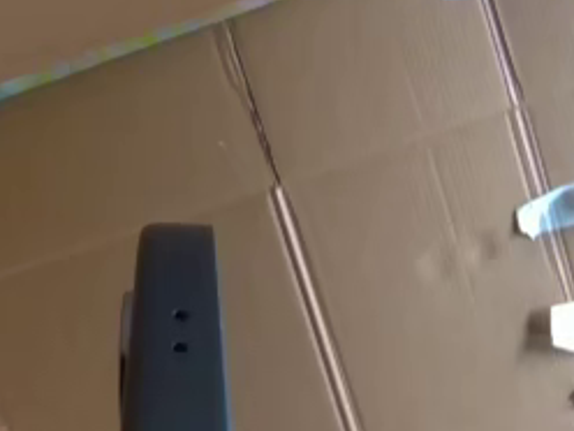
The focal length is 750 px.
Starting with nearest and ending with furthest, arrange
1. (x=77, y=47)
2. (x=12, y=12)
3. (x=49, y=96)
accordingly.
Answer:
(x=12, y=12) < (x=77, y=47) < (x=49, y=96)

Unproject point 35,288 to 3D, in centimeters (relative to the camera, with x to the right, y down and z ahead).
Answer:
(-32.7, 9.4, 94.2)

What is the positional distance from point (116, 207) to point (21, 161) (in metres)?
0.14

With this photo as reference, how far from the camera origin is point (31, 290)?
0.94 metres

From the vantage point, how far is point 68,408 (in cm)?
95.3

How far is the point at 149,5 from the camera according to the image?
794 mm

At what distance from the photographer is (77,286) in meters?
0.94

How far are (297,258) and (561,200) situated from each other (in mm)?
328

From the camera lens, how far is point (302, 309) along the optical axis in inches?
37.71

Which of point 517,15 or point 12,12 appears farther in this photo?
point 517,15

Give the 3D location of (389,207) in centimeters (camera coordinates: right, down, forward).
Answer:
(12.3, -0.8, 96.3)

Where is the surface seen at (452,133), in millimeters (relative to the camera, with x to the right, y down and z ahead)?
(198, -99, 968)

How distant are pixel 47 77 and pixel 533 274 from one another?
651 mm

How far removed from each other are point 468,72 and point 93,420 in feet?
2.12

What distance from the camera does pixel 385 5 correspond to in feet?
3.16

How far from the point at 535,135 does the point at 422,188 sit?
0.15 metres

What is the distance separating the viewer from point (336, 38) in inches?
37.71

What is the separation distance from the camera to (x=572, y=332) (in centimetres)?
97.7

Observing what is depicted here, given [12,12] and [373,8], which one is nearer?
[12,12]

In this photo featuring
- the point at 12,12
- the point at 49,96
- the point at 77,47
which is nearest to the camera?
the point at 12,12

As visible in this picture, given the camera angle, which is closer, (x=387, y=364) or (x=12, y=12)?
(x=12, y=12)

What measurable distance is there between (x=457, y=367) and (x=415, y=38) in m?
0.41

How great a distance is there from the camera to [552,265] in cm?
97.7
